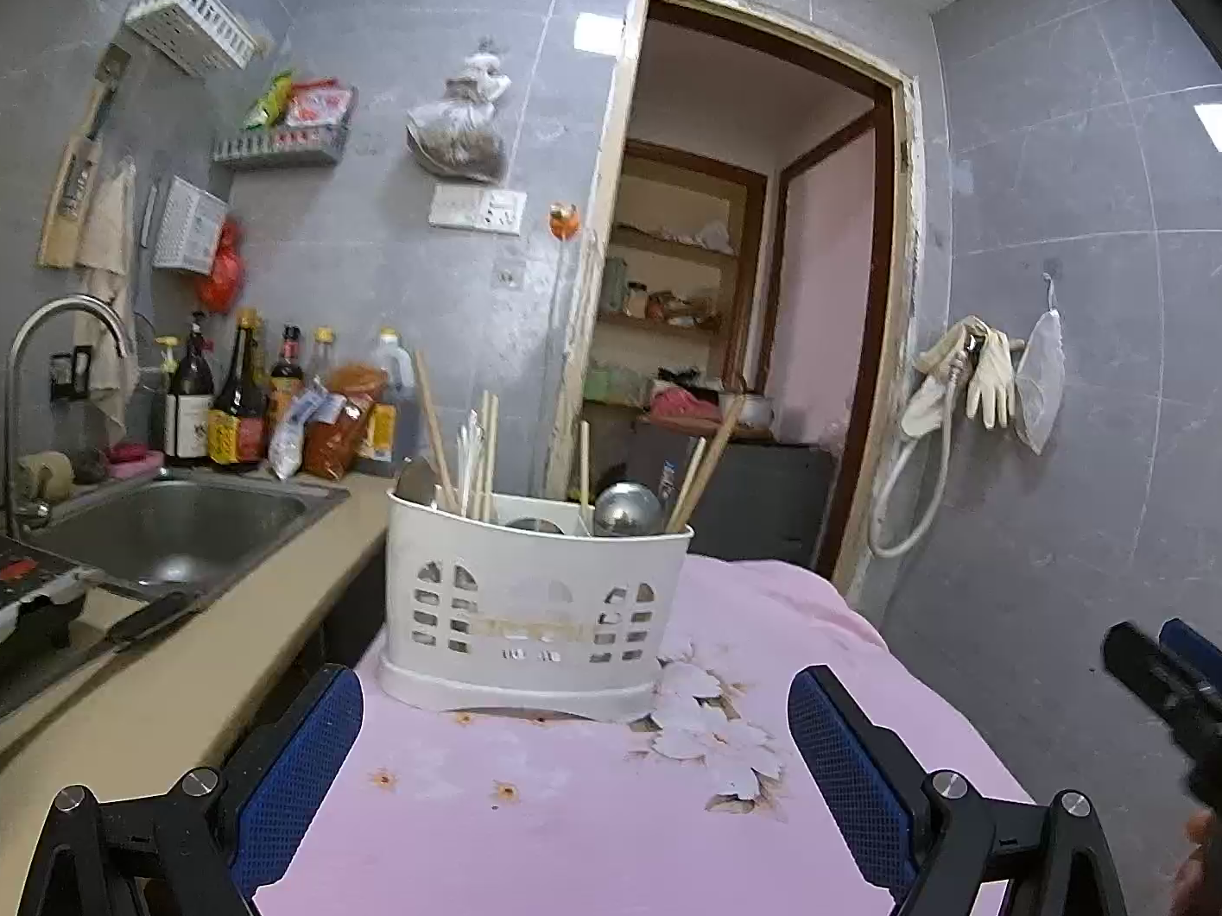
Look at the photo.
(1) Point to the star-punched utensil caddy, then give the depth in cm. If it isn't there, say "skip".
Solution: skip
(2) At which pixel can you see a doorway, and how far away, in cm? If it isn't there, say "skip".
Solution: (741, 327), 208.6 cm
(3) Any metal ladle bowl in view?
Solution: yes
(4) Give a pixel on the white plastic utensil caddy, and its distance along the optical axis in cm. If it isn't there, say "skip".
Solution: (534, 612), 29.4 cm
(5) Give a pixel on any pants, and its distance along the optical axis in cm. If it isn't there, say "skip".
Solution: skip
